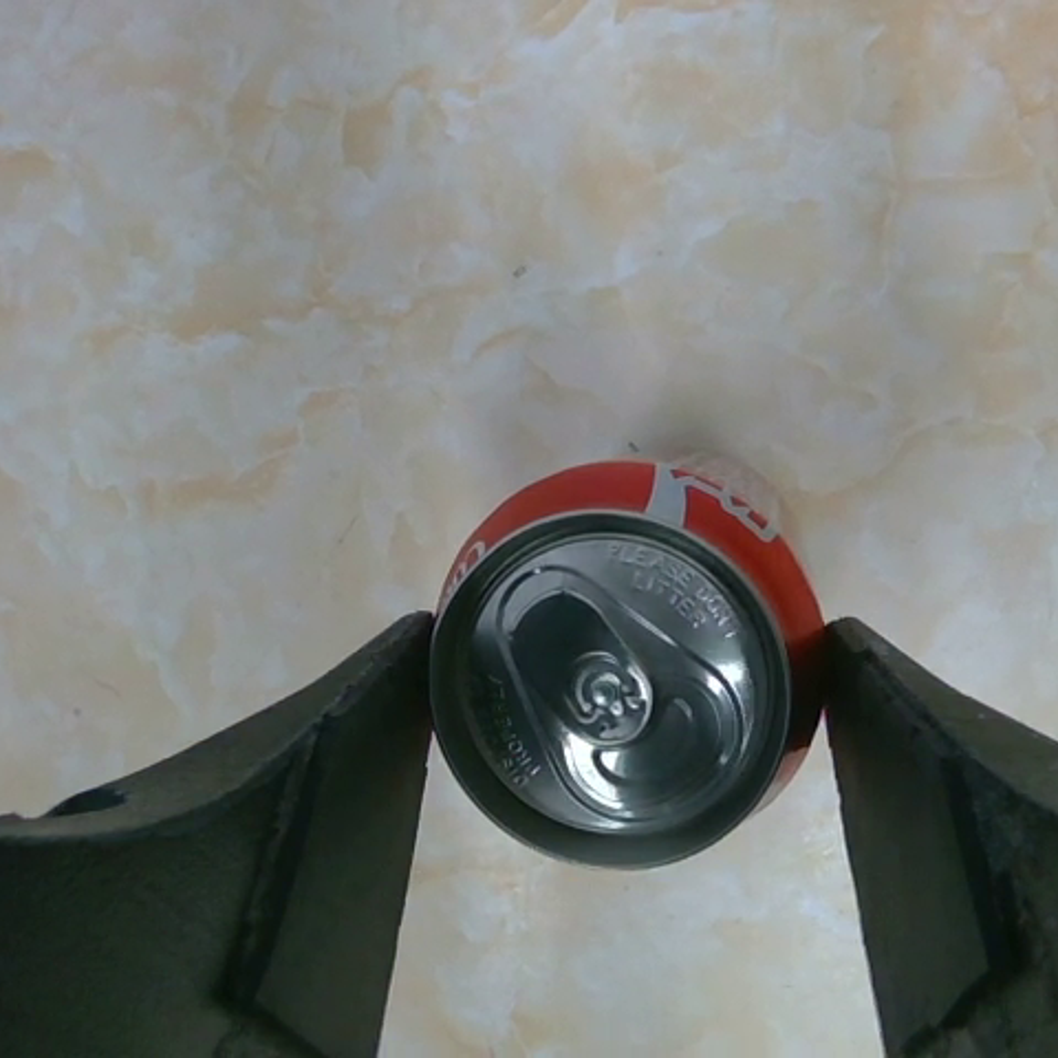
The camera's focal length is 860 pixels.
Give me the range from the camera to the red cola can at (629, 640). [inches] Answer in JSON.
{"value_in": 4.8}
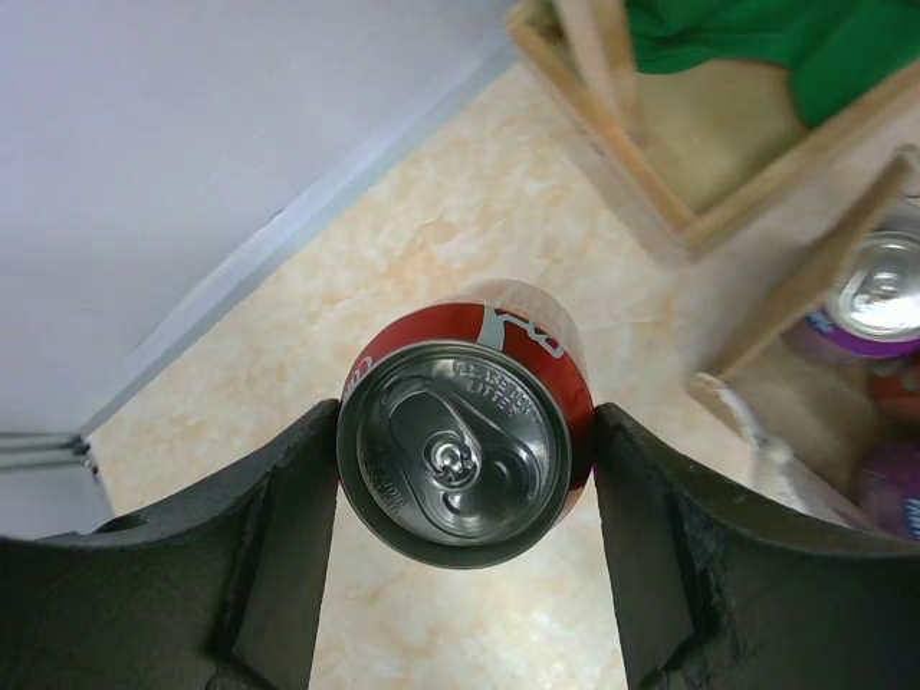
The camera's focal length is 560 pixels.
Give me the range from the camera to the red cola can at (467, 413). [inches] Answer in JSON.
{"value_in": 4.7}
